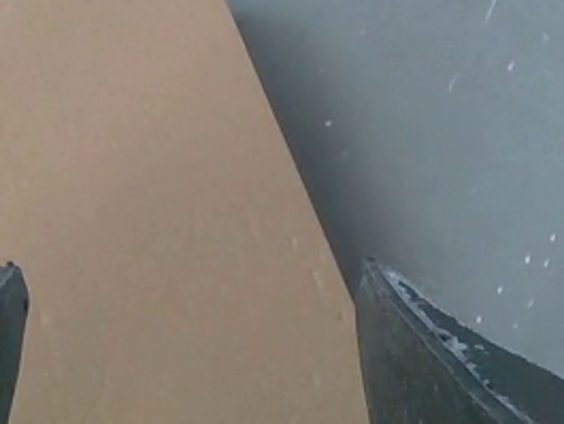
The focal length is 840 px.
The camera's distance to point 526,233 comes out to 337 mm.
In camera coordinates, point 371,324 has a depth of 140 mm.
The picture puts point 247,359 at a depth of 254 mm.
